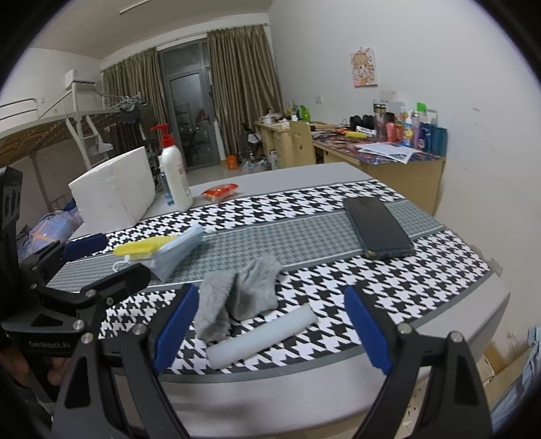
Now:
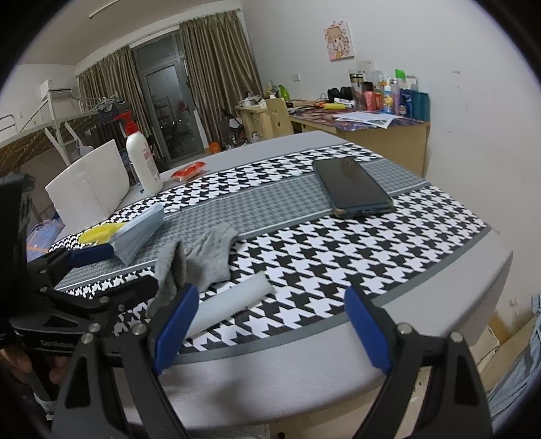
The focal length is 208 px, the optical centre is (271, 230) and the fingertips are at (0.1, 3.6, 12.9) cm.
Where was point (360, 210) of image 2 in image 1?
[387, 253]
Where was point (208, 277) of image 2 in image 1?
[257, 305]
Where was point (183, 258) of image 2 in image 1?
[238, 288]
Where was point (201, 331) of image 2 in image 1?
[253, 353]
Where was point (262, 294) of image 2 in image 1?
[308, 323]
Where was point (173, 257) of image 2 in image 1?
[232, 287]
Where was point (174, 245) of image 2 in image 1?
[232, 276]
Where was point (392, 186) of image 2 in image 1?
[412, 229]
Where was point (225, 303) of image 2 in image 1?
[276, 329]
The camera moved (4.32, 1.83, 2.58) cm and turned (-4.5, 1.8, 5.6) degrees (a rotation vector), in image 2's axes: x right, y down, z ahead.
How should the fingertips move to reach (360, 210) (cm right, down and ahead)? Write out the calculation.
In image 1: (387, 253)
Lens distortion: too large to triangulate
Depth ≈ 21.2 cm
Right of the camera ≈ 9.7 cm
Down from the camera ≈ -2.1 cm
From the fingertips = (right, down, depth) - fingertips = (9.7, -2.1, 21.2) - (0.1, 3.6, 12.9) = (9.6, -5.7, 8.3) cm
Would closing now pinch that exact spot? no
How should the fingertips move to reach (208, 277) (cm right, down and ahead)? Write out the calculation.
In image 1: (257, 305)
Lens distortion: too large to triangulate
Depth ≈ 17.5 cm
Right of the camera ≈ -5.6 cm
Down from the camera ≈ 4.2 cm
From the fingertips = (right, down, depth) - fingertips = (-5.6, 4.2, 17.5) - (0.1, 3.6, 12.9) = (-5.7, 0.6, 4.6) cm
Would closing now pinch that exact spot? no
